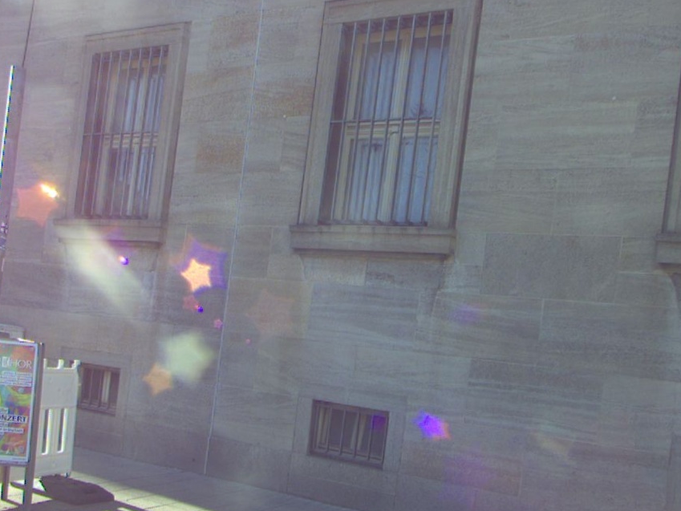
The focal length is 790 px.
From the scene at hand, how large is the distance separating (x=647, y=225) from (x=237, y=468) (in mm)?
4370

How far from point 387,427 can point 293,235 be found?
6.71ft

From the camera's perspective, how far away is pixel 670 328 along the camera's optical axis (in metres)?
6.38

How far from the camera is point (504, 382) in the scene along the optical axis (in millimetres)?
6888

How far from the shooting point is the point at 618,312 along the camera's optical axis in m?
6.57

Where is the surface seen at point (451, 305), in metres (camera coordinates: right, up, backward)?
(0.99, -0.44, -7.23)

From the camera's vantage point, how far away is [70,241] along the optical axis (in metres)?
9.39

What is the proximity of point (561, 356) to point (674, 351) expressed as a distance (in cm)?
84

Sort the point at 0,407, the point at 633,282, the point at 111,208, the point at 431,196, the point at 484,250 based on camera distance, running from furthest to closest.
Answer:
the point at 111,208
the point at 431,196
the point at 484,250
the point at 633,282
the point at 0,407

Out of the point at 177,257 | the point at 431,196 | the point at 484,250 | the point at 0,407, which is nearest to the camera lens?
the point at 0,407

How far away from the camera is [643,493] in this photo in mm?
6225

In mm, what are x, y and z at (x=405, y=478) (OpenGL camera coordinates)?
(595, -1953, -7116)

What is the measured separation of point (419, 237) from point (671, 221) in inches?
80.9

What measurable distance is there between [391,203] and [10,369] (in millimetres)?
3987

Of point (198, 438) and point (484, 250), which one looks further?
point (198, 438)

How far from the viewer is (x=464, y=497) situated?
268 inches

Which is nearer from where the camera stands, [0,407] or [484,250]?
[0,407]

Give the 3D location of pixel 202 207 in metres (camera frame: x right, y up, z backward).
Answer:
(-1.50, 0.50, -8.66)

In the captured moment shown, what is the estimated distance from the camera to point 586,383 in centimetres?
659

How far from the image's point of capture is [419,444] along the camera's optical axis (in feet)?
23.3

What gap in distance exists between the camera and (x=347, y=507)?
23.8 feet

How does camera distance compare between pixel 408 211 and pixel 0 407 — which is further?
pixel 408 211

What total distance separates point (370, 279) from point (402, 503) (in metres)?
2.03
